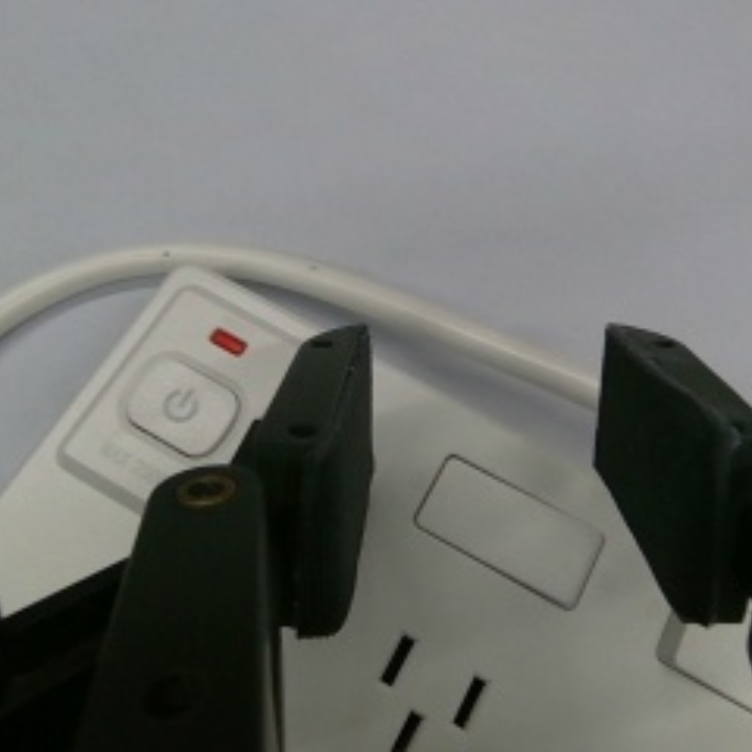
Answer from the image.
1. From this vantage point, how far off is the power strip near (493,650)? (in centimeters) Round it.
11 centimeters
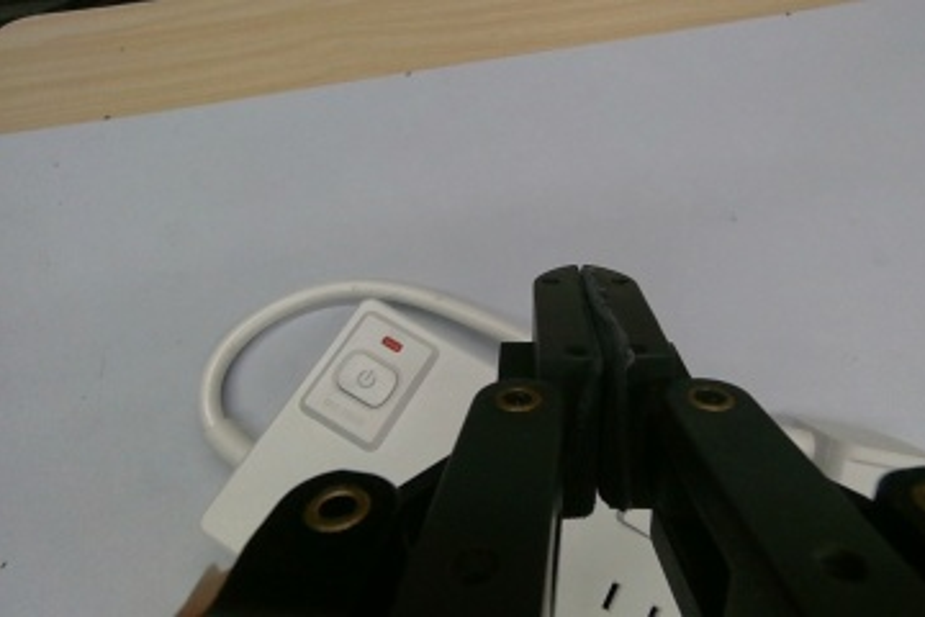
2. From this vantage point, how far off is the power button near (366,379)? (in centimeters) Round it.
17 centimeters
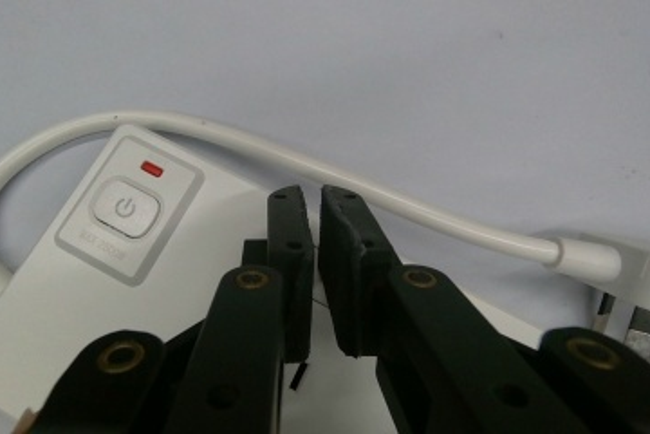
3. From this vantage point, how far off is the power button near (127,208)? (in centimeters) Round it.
11 centimeters
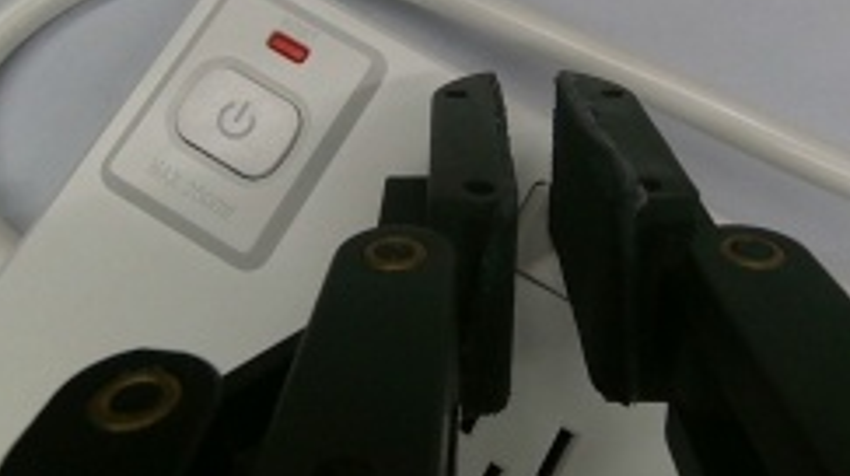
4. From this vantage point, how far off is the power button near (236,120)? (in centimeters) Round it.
11 centimeters
